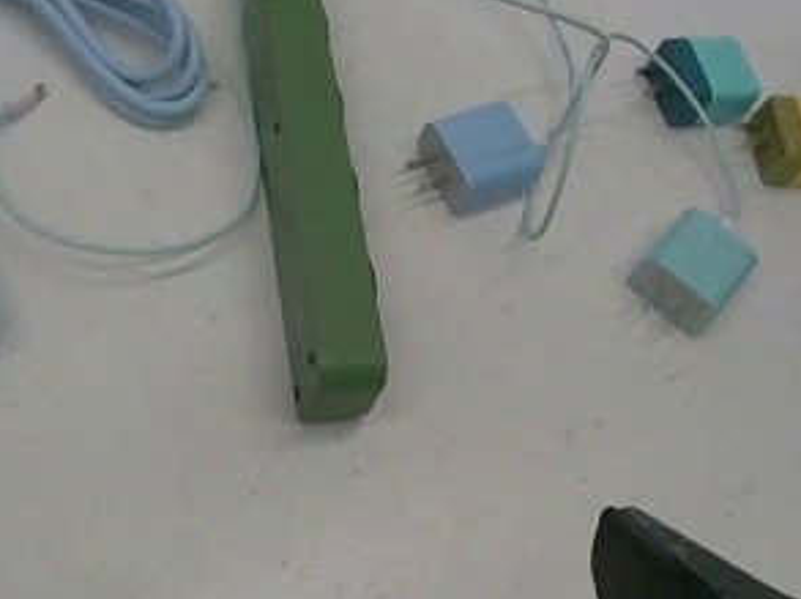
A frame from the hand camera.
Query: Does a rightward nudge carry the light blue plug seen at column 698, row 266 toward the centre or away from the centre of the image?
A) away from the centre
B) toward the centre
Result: A
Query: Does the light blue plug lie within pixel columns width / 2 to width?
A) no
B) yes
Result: B
